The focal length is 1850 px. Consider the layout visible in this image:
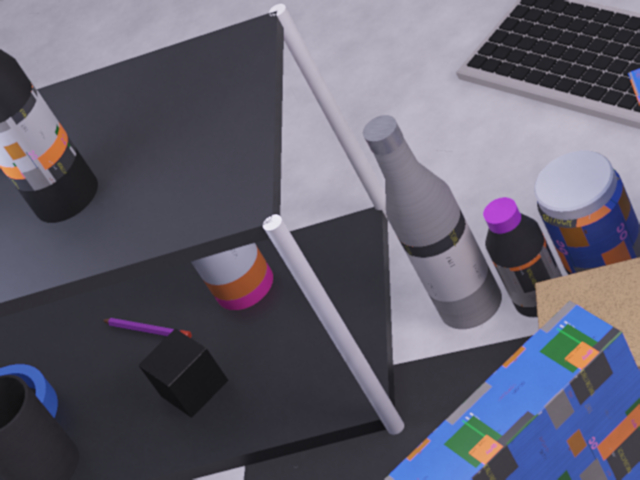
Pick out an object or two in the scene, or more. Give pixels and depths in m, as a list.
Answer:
- cube [183,372]: 1.670 m
- pencil [142,327]: 1.795 m

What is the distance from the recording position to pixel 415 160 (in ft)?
5.088

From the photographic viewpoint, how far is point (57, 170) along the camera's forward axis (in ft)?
4.948

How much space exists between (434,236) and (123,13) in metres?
0.775

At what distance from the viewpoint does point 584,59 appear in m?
1.815

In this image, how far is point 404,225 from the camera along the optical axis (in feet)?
5.155

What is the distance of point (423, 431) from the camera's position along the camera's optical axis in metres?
1.599

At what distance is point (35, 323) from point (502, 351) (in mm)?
514

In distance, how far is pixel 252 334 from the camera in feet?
5.708

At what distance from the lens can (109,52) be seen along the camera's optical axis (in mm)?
2178

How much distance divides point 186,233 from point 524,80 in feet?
1.643

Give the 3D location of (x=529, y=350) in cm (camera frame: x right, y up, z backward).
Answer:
(13.9, -7.3, -122.7)

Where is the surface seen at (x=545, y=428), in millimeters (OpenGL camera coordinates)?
(146, -122, -1199)

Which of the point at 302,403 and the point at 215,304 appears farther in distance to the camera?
the point at 215,304

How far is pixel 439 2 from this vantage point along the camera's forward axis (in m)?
1.995

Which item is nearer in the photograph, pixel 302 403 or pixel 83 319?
pixel 302 403

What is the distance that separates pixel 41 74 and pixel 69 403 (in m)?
0.564

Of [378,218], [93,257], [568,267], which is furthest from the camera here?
[378,218]
